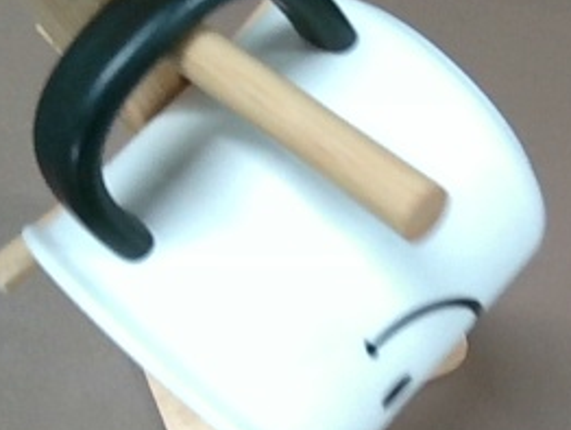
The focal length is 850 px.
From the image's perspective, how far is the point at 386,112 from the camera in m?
0.169

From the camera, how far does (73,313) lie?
47.3 centimetres

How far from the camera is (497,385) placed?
1.418 ft

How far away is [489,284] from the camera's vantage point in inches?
7.22

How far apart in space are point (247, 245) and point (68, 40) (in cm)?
5.2

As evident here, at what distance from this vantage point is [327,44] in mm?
173

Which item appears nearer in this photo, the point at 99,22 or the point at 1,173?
the point at 99,22

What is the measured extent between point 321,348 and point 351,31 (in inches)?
2.50

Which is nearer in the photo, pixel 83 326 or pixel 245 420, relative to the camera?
pixel 245 420

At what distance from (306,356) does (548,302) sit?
311mm

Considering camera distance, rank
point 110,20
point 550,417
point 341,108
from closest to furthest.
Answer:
point 110,20 → point 341,108 → point 550,417

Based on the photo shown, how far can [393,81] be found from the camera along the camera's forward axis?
0.562 feet

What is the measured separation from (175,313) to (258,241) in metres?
0.021

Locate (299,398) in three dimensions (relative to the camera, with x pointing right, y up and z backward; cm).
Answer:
(0.3, -3.6, -16.4)

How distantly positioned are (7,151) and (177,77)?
34.0 cm

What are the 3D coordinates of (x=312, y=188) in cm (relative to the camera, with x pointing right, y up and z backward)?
(0.6, 0.5, -16.7)

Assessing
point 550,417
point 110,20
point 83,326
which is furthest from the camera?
point 83,326

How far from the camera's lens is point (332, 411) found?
16.8 centimetres

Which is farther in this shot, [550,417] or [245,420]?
[550,417]

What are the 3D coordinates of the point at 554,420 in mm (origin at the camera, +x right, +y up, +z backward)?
(141, -107, -423)

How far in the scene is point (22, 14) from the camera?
52.9 cm

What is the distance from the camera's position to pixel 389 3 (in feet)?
1.648

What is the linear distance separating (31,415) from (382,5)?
300 millimetres
